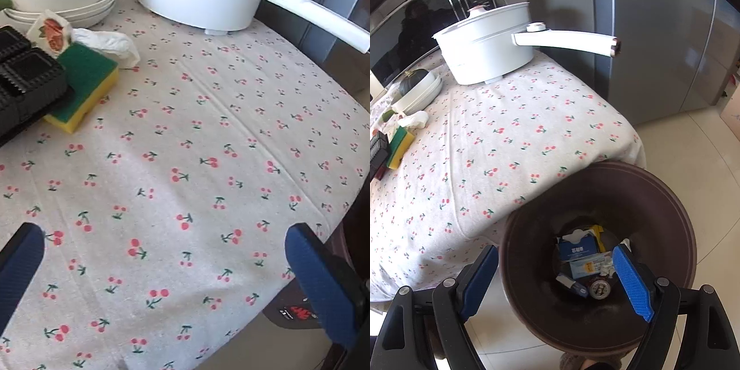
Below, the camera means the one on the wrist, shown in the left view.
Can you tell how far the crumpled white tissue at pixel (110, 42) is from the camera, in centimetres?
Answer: 26.6 cm
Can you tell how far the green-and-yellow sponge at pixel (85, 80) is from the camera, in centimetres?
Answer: 24.8 cm
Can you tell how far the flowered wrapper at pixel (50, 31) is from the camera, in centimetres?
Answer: 27.4 cm
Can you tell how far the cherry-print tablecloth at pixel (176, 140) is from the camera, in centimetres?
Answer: 27.2 cm
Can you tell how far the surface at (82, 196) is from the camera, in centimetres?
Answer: 22.8 cm
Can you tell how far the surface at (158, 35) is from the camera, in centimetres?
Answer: 36.9 cm
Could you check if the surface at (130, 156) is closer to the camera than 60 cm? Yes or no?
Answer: yes
